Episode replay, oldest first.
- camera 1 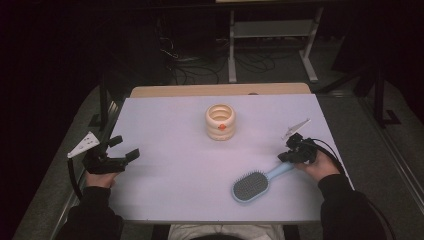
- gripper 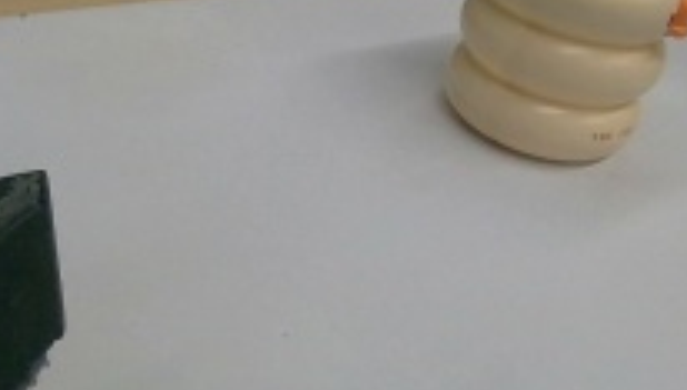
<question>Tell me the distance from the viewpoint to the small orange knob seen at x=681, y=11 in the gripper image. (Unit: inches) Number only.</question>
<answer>12.5</answer>
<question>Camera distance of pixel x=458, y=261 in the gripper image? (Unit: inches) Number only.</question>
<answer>11.5</answer>
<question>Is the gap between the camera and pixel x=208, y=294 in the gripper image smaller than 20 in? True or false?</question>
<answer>true</answer>
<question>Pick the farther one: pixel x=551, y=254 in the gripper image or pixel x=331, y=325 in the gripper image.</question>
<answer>pixel x=551, y=254 in the gripper image</answer>
